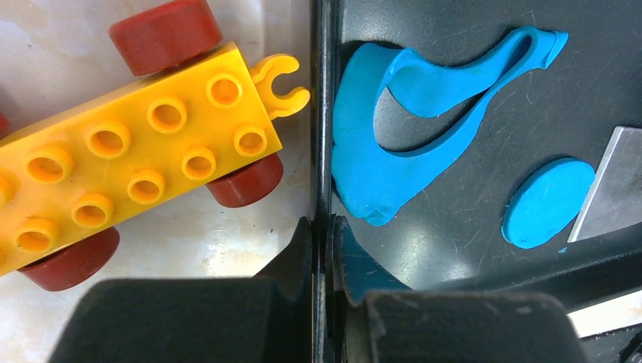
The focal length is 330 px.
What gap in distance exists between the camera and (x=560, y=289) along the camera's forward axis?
9.86 inches

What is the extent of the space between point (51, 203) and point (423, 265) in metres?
0.178

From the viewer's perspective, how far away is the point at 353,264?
0.094m

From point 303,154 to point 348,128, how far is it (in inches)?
0.88

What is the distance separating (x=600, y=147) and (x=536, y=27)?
10.3cm

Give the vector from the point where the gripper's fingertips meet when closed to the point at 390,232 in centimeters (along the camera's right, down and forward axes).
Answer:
(3.4, 0.8, 2.5)

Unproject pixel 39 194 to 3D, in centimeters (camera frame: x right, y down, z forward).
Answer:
(-7.5, 0.3, 8.4)

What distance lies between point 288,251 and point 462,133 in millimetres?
101

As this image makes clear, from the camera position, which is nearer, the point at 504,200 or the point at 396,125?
the point at 396,125

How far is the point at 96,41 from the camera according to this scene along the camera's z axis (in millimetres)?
95

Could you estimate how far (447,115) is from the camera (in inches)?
5.81

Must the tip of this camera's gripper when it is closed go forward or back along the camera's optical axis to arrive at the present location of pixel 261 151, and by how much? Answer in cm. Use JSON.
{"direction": "back", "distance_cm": 5.4}

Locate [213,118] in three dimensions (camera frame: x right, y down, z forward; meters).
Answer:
(-0.031, -0.017, 0.089)

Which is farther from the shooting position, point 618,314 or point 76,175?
point 618,314

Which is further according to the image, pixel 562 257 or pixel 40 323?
pixel 562 257

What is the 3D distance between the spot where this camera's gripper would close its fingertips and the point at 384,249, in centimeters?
4.8

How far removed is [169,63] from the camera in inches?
3.25

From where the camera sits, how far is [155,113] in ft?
0.274

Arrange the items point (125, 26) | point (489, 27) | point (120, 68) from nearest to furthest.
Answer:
point (125, 26), point (120, 68), point (489, 27)

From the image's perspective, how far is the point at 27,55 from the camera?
92 millimetres

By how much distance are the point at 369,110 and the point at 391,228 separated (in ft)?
0.248

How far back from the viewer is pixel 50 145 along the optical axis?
0.261 feet

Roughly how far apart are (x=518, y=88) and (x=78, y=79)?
17.7cm

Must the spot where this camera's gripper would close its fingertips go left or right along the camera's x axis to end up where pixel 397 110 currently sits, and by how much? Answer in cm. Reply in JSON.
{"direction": "right", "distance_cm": 3.0}

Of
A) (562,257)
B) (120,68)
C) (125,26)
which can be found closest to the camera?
(125,26)

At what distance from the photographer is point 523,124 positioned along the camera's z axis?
167mm

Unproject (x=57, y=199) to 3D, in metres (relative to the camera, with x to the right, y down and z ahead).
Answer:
(-0.072, 0.005, 0.086)
